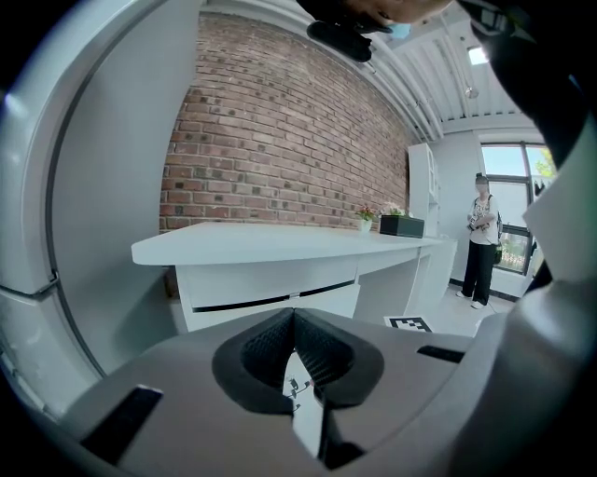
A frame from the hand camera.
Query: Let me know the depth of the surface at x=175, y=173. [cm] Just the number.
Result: 50.3
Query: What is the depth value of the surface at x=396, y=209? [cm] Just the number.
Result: 74.9
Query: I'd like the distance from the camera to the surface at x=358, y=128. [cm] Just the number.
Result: 101.4
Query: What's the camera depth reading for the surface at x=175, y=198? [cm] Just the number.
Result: 52.3
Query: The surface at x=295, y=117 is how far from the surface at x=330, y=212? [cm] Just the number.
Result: 67.8
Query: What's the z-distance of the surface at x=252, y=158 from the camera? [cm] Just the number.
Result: 66.6
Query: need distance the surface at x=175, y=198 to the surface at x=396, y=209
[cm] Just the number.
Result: 118.9
